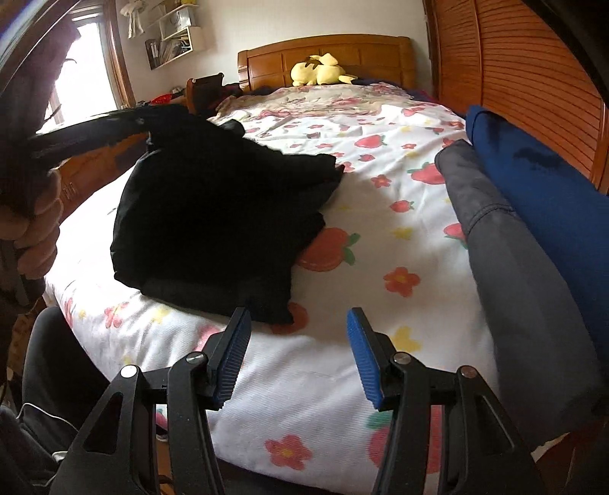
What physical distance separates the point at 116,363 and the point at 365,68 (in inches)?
77.98

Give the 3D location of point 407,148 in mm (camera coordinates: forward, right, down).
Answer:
(397, 219, -211)

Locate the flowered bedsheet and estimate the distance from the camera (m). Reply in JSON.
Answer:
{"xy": [381, 213], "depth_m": 0.278}

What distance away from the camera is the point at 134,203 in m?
0.194

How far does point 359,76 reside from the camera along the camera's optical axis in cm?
132.2

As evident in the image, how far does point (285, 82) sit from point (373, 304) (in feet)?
6.235

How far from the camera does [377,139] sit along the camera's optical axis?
47.5 cm

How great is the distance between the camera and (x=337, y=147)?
1.578 feet

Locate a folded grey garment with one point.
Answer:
(506, 267)

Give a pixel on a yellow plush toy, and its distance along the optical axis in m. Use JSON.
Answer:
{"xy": [320, 71], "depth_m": 1.241}

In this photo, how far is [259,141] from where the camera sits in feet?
2.034

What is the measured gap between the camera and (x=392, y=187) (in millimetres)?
317

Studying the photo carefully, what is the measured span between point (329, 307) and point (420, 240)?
124 millimetres

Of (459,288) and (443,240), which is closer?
(459,288)

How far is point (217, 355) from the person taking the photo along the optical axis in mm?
75

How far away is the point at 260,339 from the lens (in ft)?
0.572

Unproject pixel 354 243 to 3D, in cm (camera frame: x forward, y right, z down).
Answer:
(24.8, 6.1, -1.2)

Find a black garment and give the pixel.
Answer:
(221, 213)

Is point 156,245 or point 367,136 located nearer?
point 156,245

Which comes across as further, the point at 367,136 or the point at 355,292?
the point at 367,136

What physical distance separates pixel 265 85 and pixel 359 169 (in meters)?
1.695
